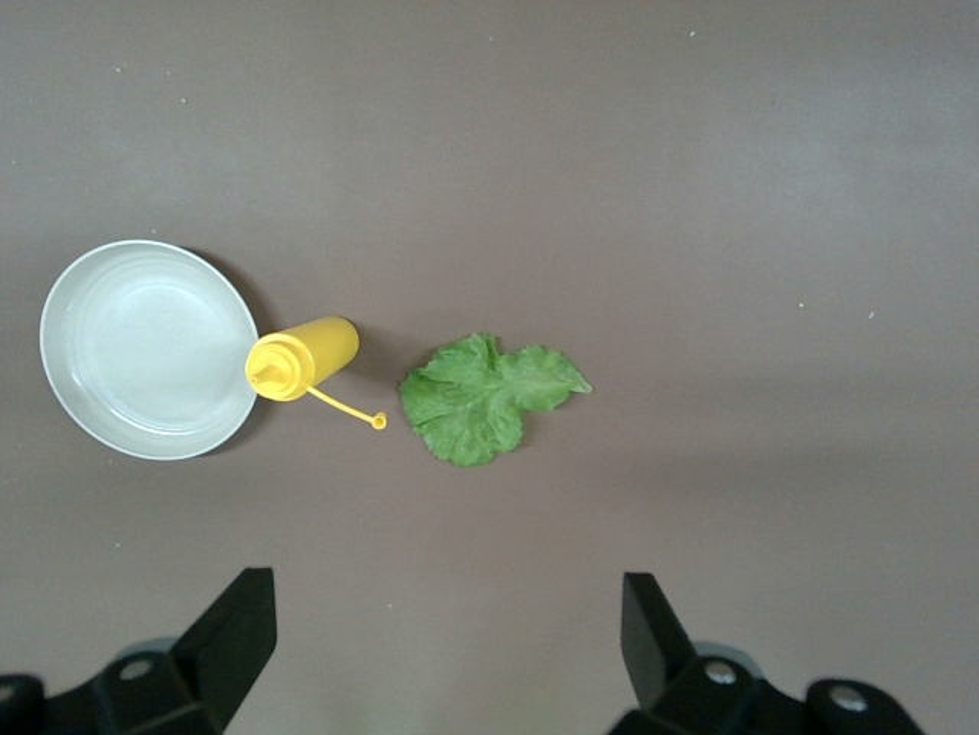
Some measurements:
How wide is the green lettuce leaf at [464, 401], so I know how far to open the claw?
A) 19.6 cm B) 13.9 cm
B
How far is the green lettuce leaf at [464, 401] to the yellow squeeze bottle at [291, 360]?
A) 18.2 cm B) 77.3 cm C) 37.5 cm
A
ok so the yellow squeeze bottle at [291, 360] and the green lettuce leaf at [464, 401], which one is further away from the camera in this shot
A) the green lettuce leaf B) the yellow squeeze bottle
A
